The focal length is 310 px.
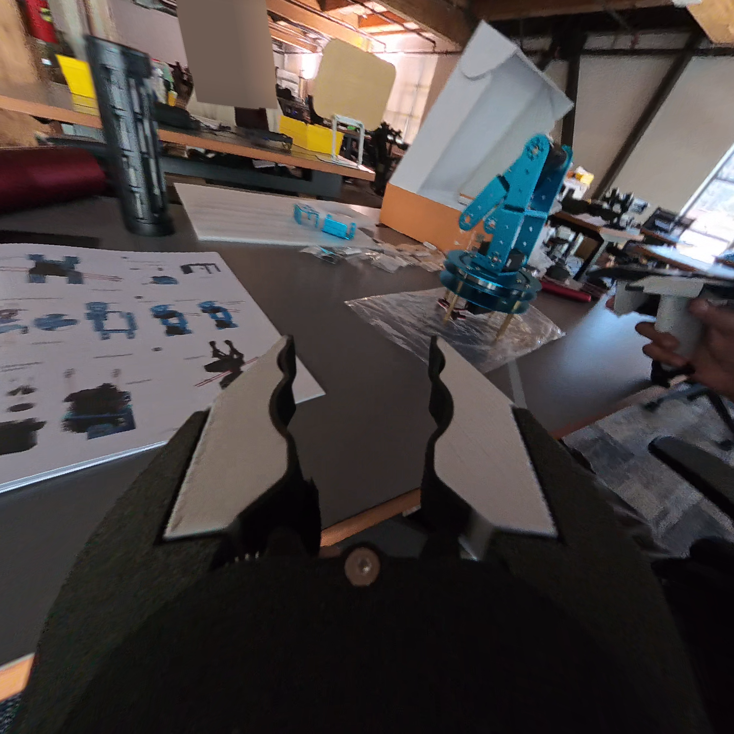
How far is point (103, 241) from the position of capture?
14.12 inches

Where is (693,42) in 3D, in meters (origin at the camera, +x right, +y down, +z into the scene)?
(4.381, -4.355, 4.134)

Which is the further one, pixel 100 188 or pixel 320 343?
pixel 100 188

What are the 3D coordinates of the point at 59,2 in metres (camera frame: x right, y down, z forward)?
(-3.177, -3.770, 3.181)

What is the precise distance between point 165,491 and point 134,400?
172mm

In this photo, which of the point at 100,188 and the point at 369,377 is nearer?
the point at 369,377

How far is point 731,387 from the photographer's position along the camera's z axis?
354 mm

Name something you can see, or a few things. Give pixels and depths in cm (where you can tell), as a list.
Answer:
- black cylinder [131, 139]: 33.9 cm
- bag [437, 329]
- kit [504, 246]: 34.2 cm
- printed instruction sheet [99, 337]: 23.6 cm

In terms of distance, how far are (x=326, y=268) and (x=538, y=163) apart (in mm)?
279

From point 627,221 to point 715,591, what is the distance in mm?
3106

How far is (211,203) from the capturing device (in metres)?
0.54

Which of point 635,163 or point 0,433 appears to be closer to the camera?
point 0,433

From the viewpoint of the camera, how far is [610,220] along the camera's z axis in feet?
7.89

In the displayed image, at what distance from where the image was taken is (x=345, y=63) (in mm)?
1157

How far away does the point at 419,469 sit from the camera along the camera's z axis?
0.712ft

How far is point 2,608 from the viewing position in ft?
0.39

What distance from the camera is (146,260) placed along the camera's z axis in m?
0.35

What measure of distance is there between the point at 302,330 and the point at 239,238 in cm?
23.8
